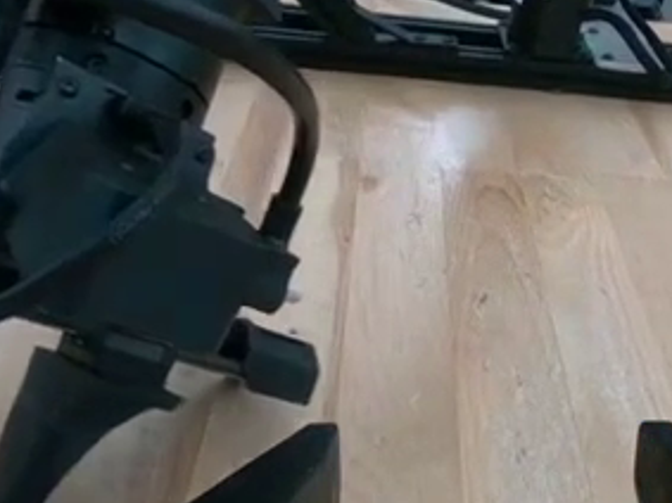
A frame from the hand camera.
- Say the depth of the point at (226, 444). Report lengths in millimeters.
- 279 mm.
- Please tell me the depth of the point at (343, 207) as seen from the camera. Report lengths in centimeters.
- 41.5 cm.
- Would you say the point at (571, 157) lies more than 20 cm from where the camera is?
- Yep.
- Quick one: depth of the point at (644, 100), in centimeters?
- 55.5 cm.
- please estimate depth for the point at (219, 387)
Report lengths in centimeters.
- 30.2 cm.
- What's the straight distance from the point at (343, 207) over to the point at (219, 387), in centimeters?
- 14.5 cm.
